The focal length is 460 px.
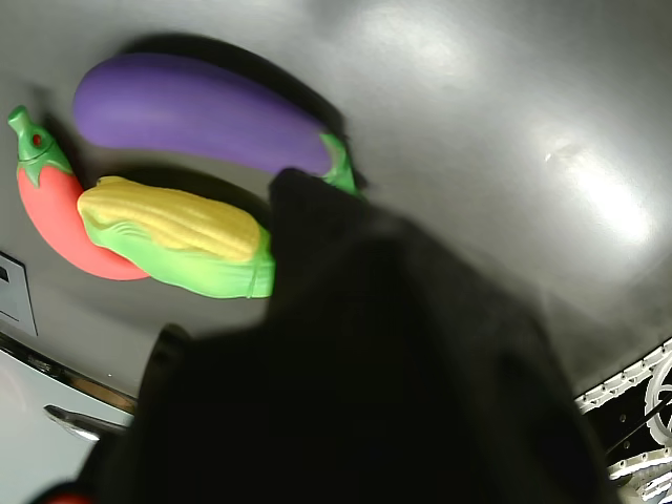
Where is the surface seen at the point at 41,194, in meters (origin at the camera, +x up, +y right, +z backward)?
(0.033, -0.154, -0.203)

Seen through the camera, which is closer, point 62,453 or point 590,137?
point 590,137

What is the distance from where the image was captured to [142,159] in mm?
221

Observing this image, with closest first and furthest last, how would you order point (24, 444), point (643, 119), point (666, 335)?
point (643, 119), point (666, 335), point (24, 444)

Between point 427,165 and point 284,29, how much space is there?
9.2 centimetres

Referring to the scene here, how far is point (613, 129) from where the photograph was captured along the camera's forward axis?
0.562ft

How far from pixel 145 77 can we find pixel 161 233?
0.08 meters

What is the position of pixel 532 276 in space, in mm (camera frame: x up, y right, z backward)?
(-13, 128, -256)

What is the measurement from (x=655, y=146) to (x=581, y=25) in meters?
0.08

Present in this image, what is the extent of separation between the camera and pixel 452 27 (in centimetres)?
15.3

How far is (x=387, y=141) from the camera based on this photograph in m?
0.20

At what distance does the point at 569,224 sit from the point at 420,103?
0.11 meters

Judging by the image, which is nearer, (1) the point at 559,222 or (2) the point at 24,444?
(1) the point at 559,222

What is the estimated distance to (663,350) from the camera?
30.0cm

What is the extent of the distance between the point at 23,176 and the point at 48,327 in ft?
0.88

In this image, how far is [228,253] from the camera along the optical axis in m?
0.22

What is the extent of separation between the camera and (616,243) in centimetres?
22.5

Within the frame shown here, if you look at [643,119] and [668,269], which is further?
[668,269]

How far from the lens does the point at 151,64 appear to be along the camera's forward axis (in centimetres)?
15.6

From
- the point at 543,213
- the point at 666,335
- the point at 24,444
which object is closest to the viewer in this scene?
the point at 543,213

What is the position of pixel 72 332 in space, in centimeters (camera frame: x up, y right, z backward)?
(-7.8, -25.5, -39.4)

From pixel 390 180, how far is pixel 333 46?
0.07 metres

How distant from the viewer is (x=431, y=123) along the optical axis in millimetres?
189
